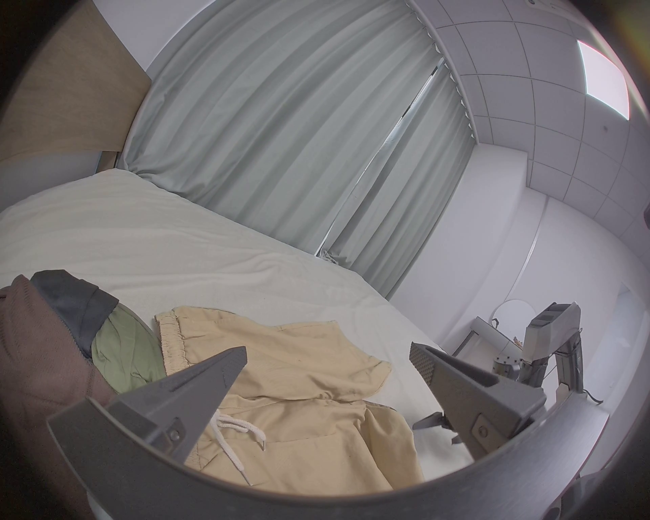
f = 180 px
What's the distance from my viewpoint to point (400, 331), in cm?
Roughly 82.3 cm.
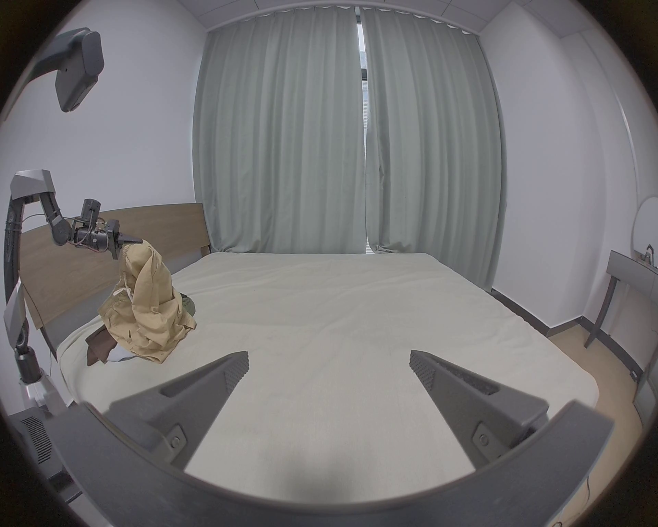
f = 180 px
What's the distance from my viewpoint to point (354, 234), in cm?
Roughly 142.8 cm.
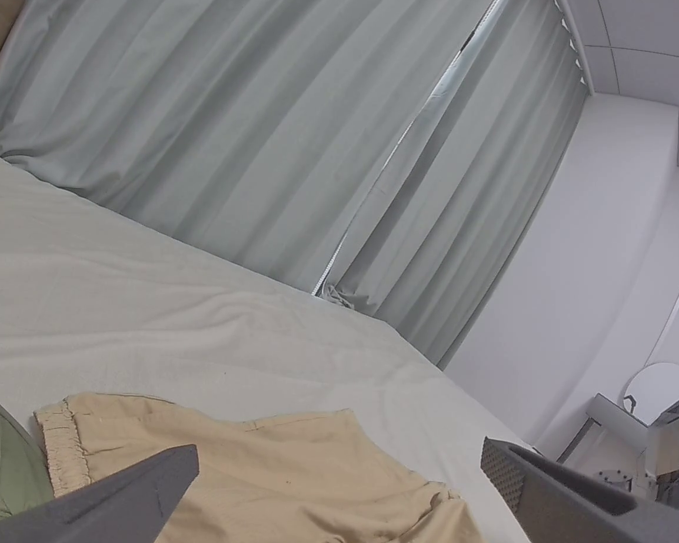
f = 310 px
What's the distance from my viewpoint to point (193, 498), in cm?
Roughly 17.3 cm.
